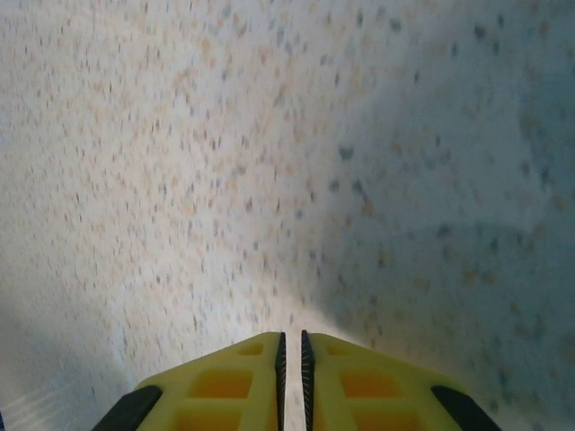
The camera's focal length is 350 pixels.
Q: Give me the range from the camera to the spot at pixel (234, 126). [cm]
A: 10.9
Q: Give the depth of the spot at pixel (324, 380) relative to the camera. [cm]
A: 6.5
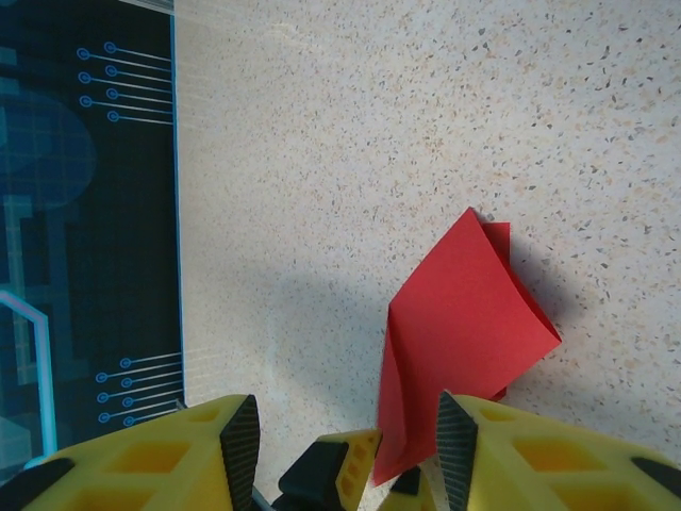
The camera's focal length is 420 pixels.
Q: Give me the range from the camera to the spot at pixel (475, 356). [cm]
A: 22.6
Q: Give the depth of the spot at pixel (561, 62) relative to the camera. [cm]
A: 20.2
